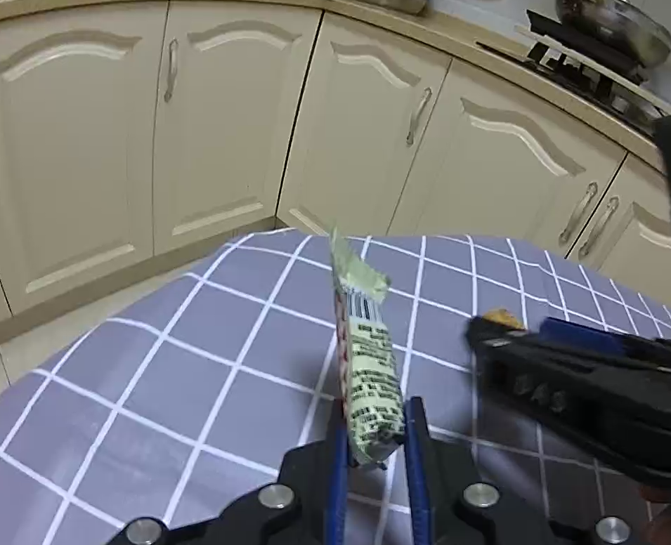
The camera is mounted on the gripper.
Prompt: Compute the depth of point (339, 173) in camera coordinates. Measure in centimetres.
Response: It's roughly 112.9 cm from the lens.

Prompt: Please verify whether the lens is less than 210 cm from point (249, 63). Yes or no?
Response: yes

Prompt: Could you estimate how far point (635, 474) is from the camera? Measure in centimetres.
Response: Somewhere near 7.9 cm.

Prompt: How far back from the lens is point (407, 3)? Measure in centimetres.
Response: Point (407, 3) sits about 120.8 cm away.

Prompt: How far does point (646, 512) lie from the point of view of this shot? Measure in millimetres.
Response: Roughly 142 mm from the viewpoint.

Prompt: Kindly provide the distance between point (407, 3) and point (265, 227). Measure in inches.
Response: Just about 34.5 in.

